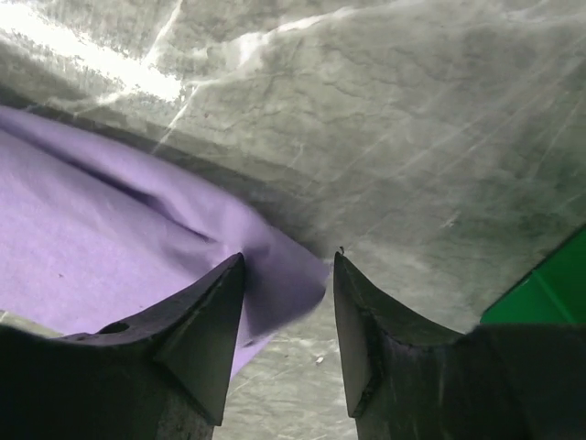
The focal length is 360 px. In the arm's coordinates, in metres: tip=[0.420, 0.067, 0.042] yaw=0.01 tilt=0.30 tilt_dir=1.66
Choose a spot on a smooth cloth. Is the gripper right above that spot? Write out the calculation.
Smooth cloth: pixel (108, 228)
Going straight down, the gripper lands at: (289, 244)
Error right in the image ≈ -0.082 m
Error up in the image ≈ 0.006 m
Image right, in the arm's axes = (cos(yaw), sin(yaw)) = (cos(0.01), sin(0.01)) = (1.000, 0.010)
Image up, in the arm's axes = (-sin(yaw), cos(yaw)) = (-0.010, 1.000)
Move = error right × image right + error up × image up = -0.082 × (1.000, 0.010) + 0.006 × (-0.010, 1.000) = (-0.082, 0.005) m
Target = tip + move = (0.420, 0.067) + (-0.082, 0.005) = (0.338, 0.072) m
Distance to move = √((-0.082)² + 0.005²) = 0.082 m
Lined up (within 0.02 m)? 0.082 ≥ 0.02, so no
